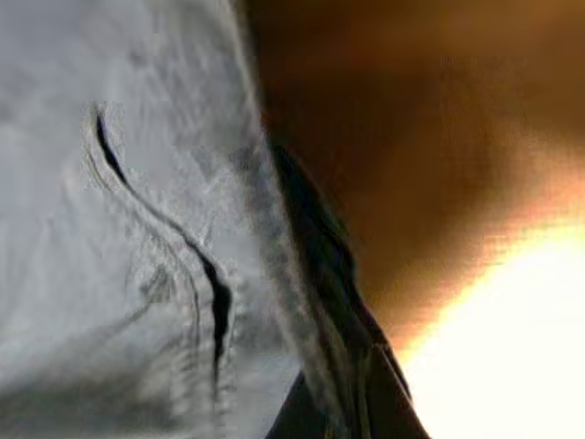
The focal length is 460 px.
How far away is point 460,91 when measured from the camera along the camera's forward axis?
0.449 feet

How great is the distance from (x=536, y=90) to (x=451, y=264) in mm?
62

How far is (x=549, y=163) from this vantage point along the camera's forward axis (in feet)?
0.417

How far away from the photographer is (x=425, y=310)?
0.162m

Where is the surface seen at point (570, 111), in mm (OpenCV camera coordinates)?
(79, -31, 121)

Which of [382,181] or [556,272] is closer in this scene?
[556,272]

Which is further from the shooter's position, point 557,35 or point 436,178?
point 436,178

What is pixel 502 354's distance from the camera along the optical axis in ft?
0.489

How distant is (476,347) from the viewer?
0.154 metres

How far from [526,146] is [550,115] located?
0.036 feet

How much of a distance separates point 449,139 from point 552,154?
0.031 meters

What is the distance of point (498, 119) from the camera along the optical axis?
0.434ft

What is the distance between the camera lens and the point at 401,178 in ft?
0.509

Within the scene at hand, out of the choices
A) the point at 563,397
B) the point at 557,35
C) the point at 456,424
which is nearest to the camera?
the point at 557,35

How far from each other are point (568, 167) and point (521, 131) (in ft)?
0.057

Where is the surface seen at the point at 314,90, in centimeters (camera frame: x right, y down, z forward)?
(0.9, -4.7, 16.6)

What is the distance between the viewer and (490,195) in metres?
0.139

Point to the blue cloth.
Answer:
(181, 275)
